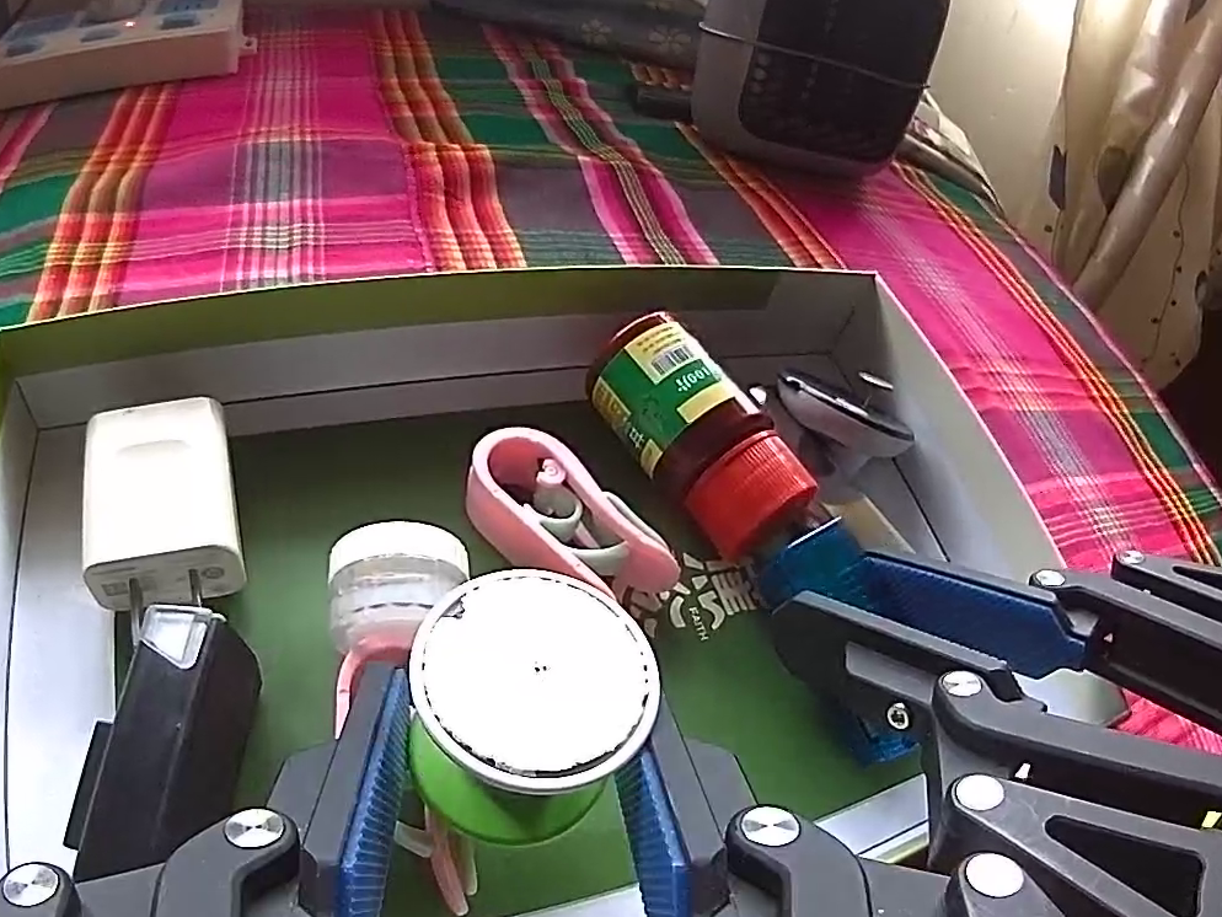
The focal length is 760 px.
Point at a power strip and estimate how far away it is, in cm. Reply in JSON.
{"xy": [178, 38], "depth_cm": 28.9}
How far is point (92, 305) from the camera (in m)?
0.200
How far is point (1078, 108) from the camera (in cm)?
36.8
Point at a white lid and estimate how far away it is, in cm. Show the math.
Location: (417, 543)
Endpoints: (331, 552), (466, 549)
Span in the image = sqrt((466 - 331)^2 + (552 - 549)^2) = 135 px
Real span: about 2.5 cm
Distance from the camera = focal length * real span / span in the image = 760 * 2.5 / 135 = 14.1 cm
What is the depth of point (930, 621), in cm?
14.6
